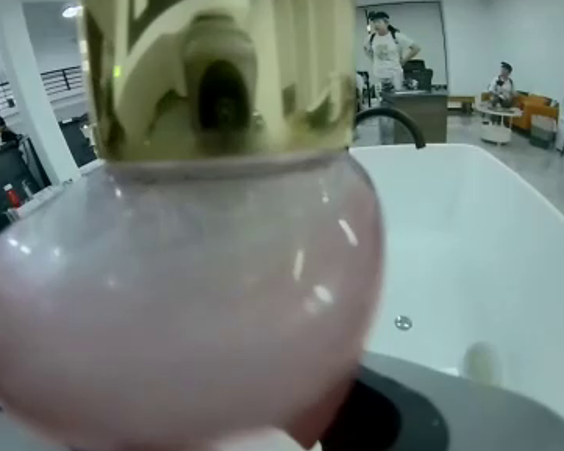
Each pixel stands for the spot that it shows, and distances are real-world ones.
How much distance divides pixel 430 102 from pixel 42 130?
3.12m

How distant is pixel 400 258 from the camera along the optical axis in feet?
3.57

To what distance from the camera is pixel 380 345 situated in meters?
0.77

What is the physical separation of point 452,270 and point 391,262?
278 millimetres

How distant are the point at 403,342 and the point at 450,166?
2.830ft

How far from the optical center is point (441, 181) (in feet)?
3.57

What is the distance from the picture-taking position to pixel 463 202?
3.462 feet

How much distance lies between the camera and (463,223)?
3.450 feet

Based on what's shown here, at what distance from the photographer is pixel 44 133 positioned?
4.139 ft

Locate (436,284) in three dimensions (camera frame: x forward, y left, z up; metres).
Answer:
(0.915, -0.660, -0.245)

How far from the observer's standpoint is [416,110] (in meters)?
1.71

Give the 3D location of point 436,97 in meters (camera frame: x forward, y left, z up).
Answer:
(1.607, -1.246, 1.000)

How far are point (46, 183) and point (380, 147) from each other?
2.66 meters

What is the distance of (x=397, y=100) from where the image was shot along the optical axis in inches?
68.38

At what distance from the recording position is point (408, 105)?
1720mm

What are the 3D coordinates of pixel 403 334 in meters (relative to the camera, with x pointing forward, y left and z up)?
(0.776, -0.448, -0.389)
